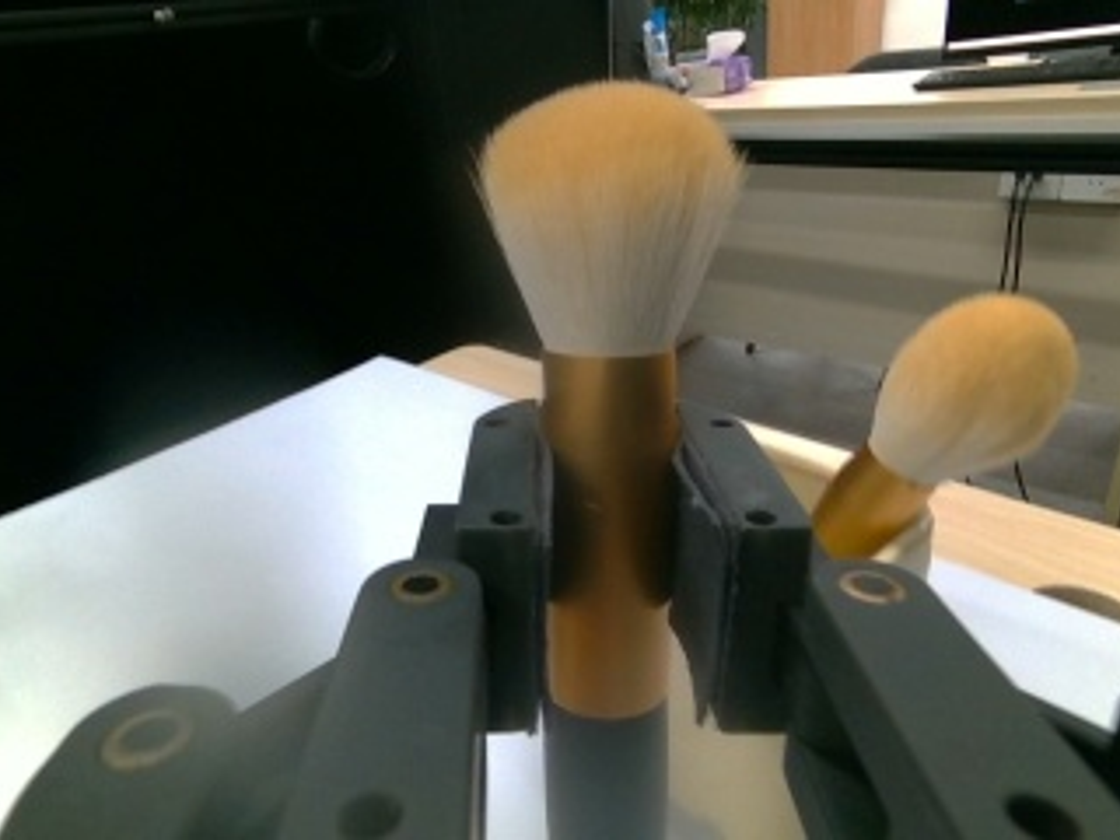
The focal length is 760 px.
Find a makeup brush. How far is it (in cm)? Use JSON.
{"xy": [978, 379], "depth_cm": 18.8}
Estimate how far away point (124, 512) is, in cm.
50.4
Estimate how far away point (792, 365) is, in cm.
206.3
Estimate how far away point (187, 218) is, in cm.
131.9
